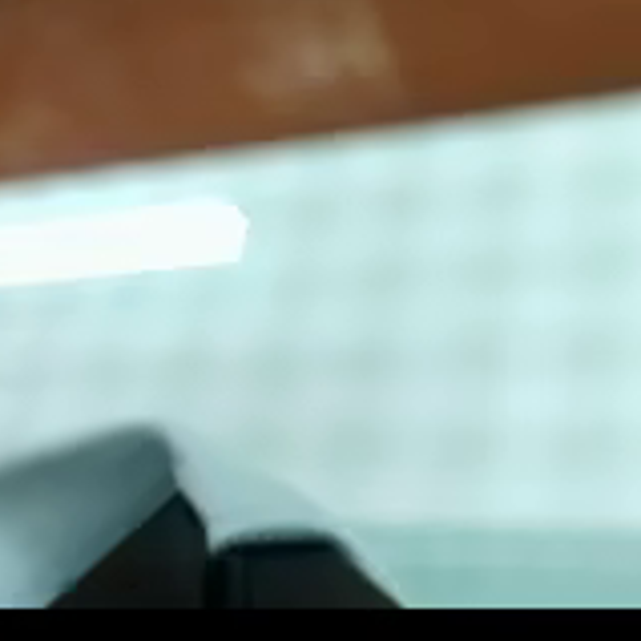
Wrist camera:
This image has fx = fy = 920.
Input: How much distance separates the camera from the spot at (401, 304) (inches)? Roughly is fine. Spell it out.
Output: Twenty-nine inches.
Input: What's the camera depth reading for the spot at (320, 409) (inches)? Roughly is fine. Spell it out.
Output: Twenty-eight inches.
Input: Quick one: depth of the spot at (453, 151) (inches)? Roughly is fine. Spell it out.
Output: Thirty-one inches.
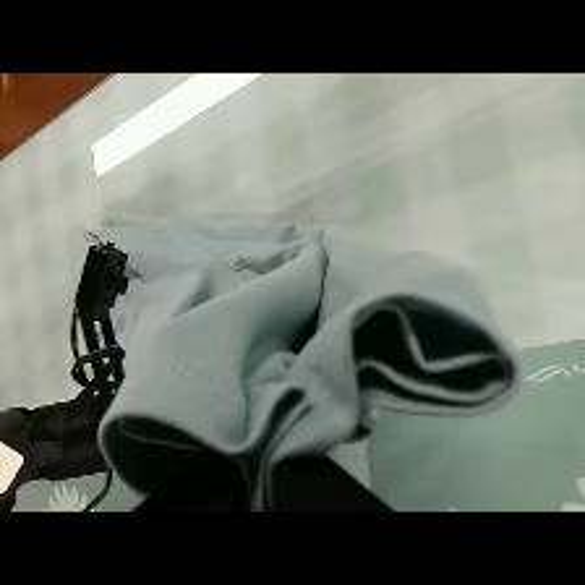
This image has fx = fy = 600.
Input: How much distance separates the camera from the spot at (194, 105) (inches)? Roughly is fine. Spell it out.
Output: Twenty-three inches.
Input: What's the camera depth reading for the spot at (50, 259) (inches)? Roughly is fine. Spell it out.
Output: Thirty inches.
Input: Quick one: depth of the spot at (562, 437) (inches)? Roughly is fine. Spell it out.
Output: Fifteen inches.
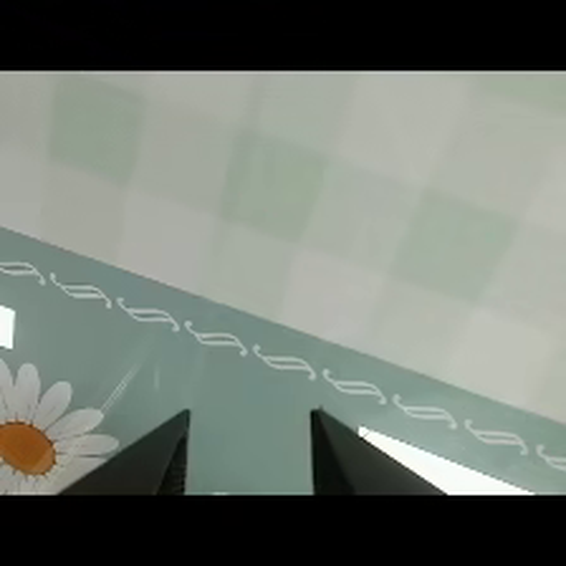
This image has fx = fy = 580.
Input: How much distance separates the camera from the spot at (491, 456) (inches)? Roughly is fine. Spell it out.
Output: Eleven inches.
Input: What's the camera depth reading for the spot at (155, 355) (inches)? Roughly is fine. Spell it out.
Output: Twelve inches.
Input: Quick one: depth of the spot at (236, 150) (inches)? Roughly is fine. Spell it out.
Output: Ten inches.
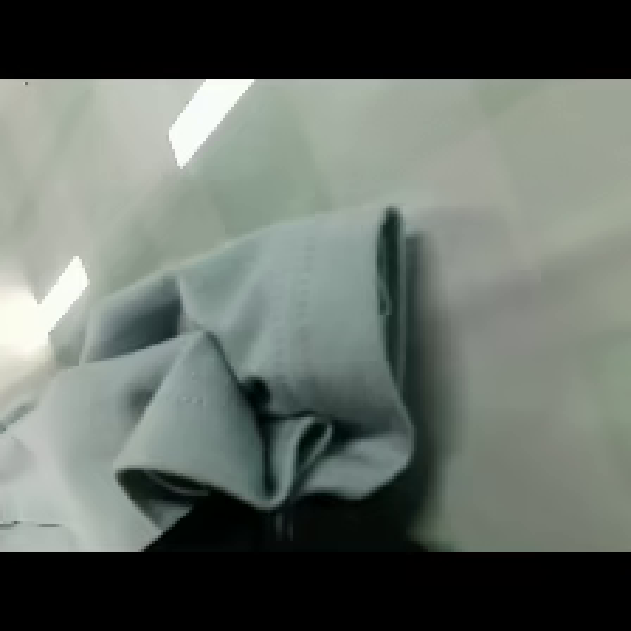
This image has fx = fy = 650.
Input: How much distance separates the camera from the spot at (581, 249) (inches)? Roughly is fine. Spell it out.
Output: Four inches.
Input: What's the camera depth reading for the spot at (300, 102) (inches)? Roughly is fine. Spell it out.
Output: Six inches.
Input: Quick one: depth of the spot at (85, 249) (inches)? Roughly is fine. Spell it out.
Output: Ten inches.
